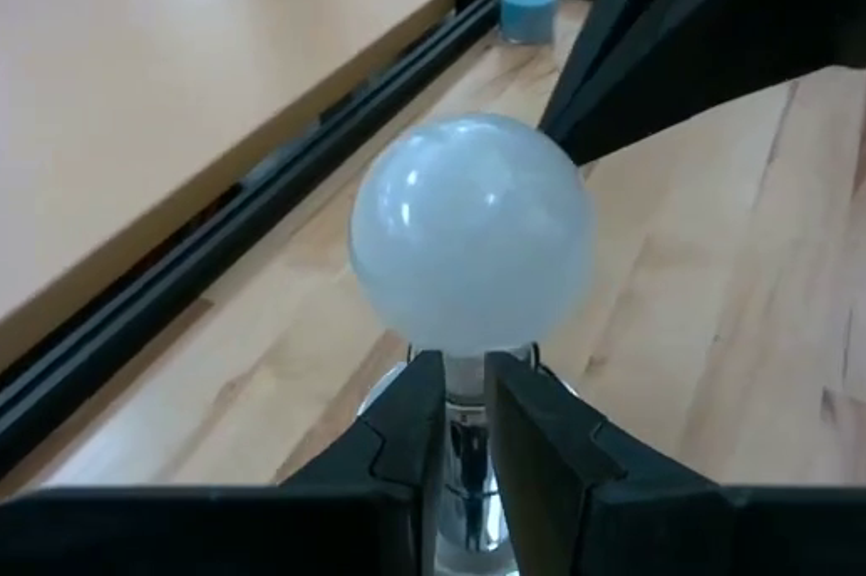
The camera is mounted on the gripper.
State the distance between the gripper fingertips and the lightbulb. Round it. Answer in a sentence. The fingertips are 0.03 meters from the lightbulb.
